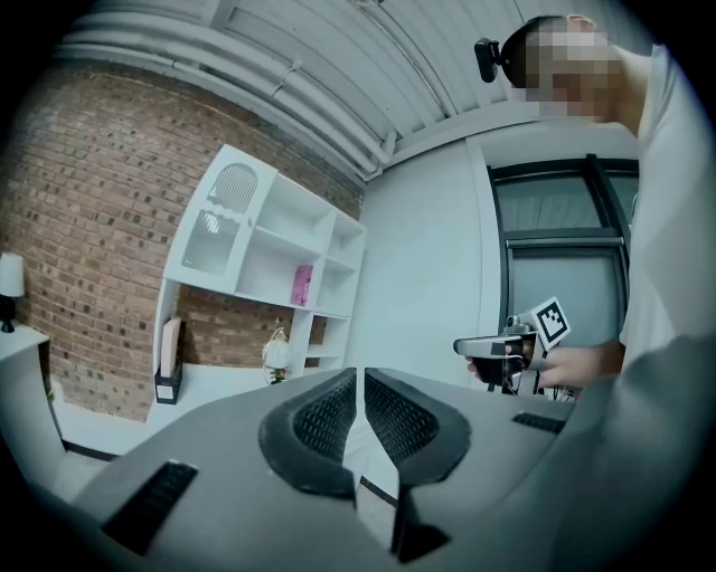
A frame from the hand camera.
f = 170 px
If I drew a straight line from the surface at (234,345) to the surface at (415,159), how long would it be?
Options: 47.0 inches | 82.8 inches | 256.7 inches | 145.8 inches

82.8 inches

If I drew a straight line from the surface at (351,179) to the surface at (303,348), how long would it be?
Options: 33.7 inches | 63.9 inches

63.9 inches

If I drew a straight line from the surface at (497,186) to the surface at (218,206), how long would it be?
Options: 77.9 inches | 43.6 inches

77.9 inches

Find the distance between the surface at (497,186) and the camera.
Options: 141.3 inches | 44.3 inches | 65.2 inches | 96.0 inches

44.3 inches

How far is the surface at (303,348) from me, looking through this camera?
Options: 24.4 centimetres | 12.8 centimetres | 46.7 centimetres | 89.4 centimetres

89.4 centimetres

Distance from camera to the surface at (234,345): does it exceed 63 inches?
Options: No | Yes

No

